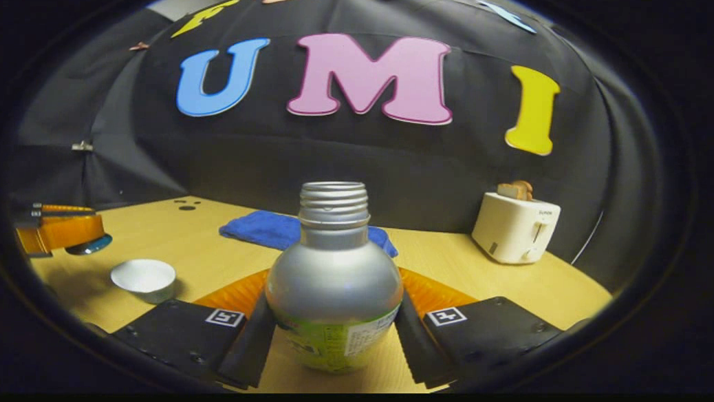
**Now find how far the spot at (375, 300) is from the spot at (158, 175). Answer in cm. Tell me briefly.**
The vector from the spot at (158, 175) to the spot at (375, 300) has a length of 83.3cm.

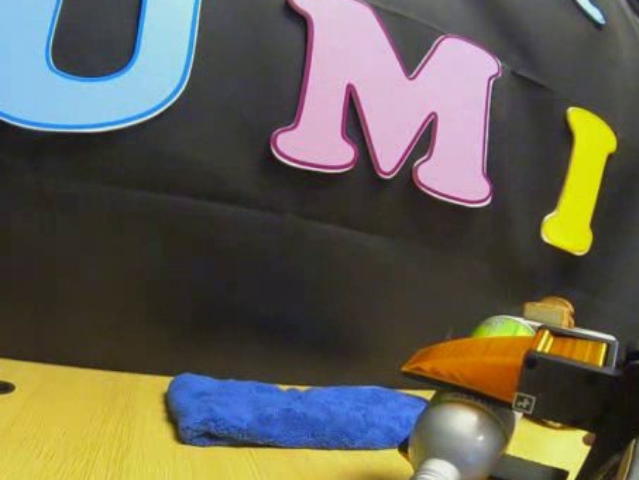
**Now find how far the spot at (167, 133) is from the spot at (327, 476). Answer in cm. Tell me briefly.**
The vector from the spot at (327, 476) to the spot at (167, 133) has a length of 46.5cm.

